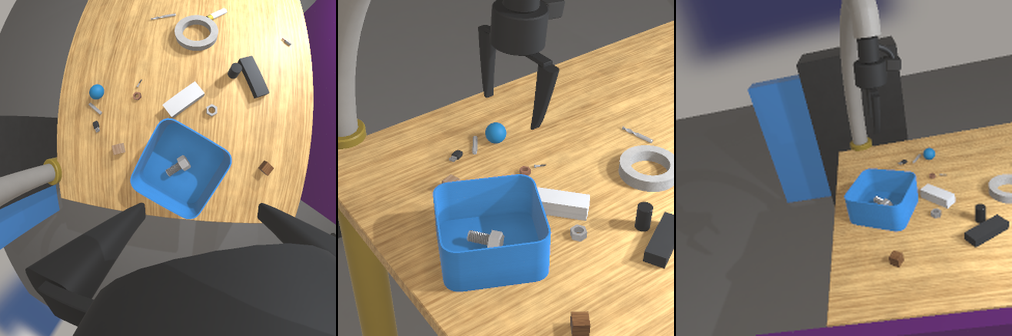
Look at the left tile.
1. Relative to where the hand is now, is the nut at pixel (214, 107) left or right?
right
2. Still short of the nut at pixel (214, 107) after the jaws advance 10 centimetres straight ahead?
yes
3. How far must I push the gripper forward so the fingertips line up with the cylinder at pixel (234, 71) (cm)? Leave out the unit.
22.8
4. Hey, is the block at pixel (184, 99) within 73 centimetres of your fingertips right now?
yes
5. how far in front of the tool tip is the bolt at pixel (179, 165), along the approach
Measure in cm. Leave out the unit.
27.0
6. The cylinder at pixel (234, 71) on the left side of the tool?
no
